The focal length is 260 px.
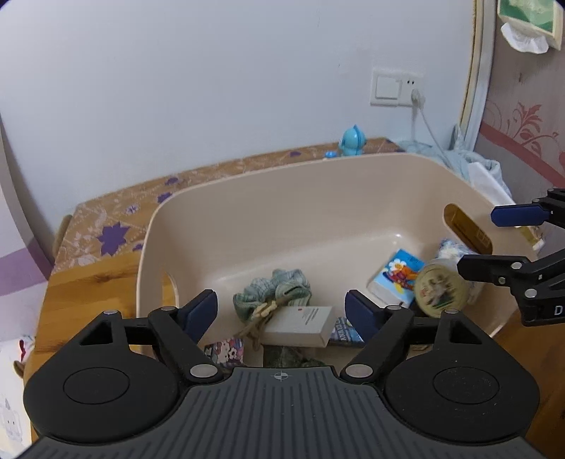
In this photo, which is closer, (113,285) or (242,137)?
(113,285)

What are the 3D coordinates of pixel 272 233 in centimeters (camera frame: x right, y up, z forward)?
(-0.9, -0.1, 28.0)

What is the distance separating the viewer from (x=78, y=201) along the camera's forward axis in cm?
44.0

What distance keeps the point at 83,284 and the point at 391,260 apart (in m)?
0.403

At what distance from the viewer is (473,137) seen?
0.653 metres

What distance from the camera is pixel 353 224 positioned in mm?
307

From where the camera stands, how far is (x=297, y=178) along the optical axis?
9.84 inches

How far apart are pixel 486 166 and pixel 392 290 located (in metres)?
0.541

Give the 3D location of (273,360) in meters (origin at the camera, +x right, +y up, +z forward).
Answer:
(-0.006, -0.102, 0.192)

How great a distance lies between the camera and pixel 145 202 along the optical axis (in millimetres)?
422

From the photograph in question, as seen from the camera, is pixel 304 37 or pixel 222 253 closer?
pixel 222 253

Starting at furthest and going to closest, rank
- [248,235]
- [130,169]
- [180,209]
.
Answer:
1. [130,169]
2. [248,235]
3. [180,209]

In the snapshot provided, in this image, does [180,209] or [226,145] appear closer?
[180,209]

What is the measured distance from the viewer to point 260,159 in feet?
1.687

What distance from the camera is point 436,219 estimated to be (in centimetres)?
27.2

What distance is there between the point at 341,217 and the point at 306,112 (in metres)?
0.315

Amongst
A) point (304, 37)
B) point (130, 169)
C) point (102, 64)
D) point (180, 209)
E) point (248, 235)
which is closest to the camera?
point (180, 209)

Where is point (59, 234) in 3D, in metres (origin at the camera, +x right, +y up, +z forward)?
(-0.414, -0.005, 0.362)

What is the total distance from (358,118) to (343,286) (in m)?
0.438

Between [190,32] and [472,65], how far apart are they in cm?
77.9

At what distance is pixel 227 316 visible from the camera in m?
0.255

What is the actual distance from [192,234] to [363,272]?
0.626 feet

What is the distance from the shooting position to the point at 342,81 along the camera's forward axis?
1.585 ft
